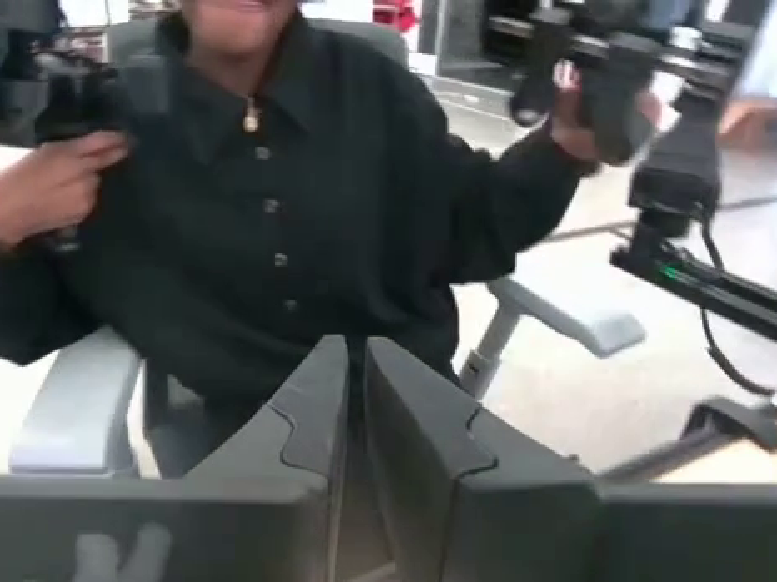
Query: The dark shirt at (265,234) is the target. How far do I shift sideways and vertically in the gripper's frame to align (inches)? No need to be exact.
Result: 2 in left, 2 in down
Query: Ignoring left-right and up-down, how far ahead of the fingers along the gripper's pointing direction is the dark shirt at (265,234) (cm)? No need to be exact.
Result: approx. 38 cm
